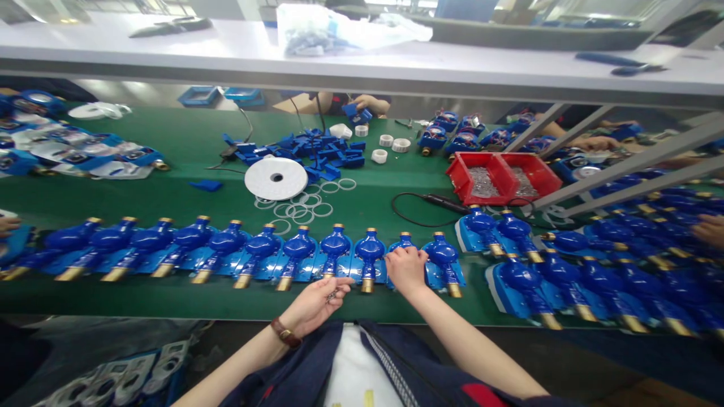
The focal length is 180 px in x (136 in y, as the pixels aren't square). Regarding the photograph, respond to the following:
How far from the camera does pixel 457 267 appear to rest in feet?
1.475

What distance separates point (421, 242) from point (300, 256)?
35.6 cm

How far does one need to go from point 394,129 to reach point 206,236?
1047 mm

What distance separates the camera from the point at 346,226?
1.925 ft

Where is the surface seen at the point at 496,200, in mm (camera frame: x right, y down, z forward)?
(451, -21, 624)

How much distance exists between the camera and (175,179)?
65.0 centimetres

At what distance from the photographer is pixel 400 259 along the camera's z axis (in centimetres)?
36.9

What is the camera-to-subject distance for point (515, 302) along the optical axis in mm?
419

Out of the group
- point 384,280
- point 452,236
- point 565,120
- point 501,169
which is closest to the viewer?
point 384,280

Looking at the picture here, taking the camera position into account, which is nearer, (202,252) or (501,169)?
(202,252)

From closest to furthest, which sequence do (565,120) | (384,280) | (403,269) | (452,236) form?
(403,269), (384,280), (452,236), (565,120)

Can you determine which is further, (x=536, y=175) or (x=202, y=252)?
(x=536, y=175)

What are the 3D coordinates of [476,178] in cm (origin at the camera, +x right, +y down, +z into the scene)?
(42.7, -13.6, 69.6)

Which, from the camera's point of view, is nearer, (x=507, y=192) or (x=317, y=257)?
(x=317, y=257)

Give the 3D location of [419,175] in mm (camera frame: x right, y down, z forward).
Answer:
(226, -169, 762)

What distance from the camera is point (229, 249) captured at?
45.1 centimetres

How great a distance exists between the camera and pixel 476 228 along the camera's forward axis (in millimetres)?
525

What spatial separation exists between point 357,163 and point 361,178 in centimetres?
9.2

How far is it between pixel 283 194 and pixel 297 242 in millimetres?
273

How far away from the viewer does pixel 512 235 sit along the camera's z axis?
1.723 feet

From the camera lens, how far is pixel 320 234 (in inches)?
21.90

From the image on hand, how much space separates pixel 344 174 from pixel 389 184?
7.84 inches

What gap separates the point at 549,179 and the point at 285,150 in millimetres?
996
